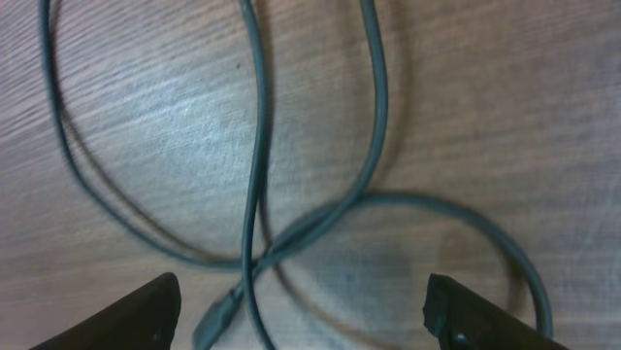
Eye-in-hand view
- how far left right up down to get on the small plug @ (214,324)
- 0.043 meters left and 0.053 meters down should do it.
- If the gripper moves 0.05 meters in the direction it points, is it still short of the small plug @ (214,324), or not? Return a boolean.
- false
